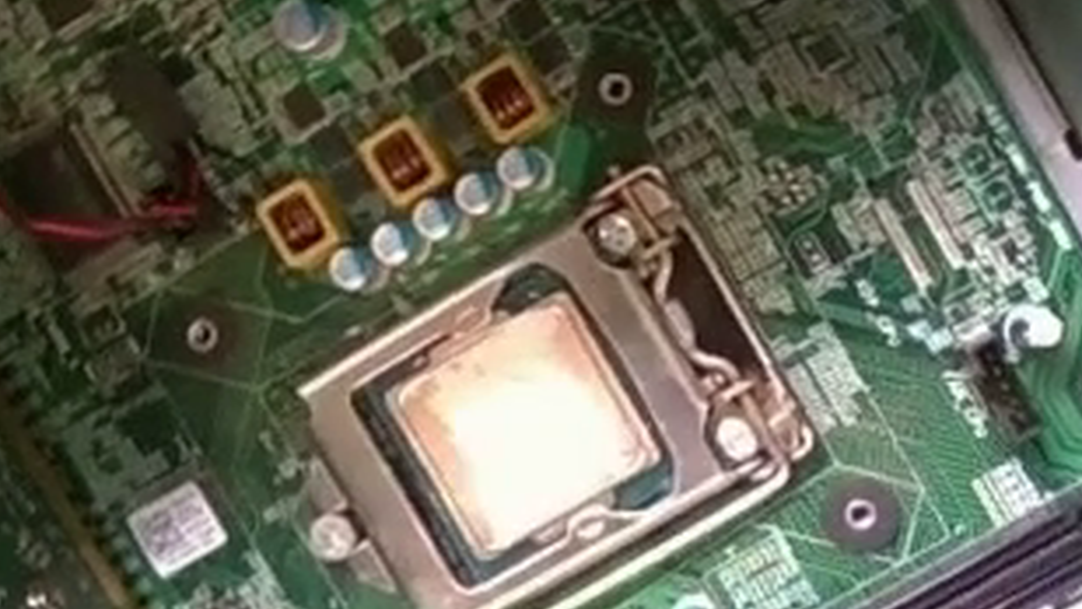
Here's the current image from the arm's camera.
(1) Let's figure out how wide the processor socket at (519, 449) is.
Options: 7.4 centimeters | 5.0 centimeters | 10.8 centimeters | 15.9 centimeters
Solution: 5.0 centimeters
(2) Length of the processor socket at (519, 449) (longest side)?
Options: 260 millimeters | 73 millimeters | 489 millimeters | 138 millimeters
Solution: 73 millimeters
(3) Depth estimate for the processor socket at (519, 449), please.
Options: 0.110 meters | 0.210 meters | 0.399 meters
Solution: 0.210 meters
